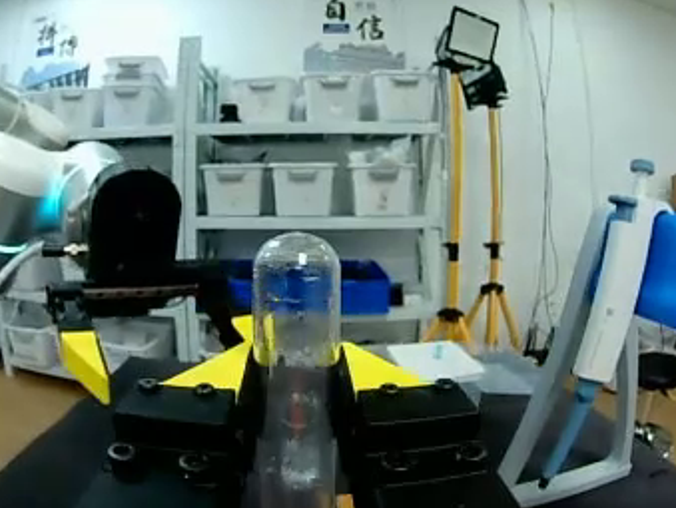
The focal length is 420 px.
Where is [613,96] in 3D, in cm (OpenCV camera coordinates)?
(198.3, -101.5, 236.1)

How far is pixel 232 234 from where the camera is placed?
7.693 feet

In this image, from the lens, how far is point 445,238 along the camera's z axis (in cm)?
183.0

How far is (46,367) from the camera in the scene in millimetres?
1828

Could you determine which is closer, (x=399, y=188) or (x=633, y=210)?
(x=633, y=210)

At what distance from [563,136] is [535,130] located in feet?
0.734

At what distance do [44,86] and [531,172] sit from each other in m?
3.213

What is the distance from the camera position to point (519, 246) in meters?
2.410

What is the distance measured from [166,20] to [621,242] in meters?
2.694

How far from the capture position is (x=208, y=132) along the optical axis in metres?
1.747

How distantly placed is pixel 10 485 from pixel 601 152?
311.5 cm

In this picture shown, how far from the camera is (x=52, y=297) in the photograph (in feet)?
0.727

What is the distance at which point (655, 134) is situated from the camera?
2411mm

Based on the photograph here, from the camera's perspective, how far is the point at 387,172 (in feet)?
5.842

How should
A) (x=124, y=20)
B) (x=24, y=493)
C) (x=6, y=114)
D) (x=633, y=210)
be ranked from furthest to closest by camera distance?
(x=124, y=20), (x=6, y=114), (x=24, y=493), (x=633, y=210)

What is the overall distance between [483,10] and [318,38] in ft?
3.614

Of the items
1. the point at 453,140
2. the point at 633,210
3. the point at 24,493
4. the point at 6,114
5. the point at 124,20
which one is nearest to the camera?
the point at 633,210

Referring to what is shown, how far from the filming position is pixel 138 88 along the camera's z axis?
177.6 centimetres

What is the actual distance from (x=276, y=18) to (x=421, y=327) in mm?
1957

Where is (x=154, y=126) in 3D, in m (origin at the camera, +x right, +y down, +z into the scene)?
(-0.845, -0.576, 1.746)

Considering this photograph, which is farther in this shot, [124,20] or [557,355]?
[124,20]

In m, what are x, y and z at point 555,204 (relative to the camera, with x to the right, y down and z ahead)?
(1.382, -0.271, 2.404)

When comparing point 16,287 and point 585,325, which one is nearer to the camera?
point 585,325
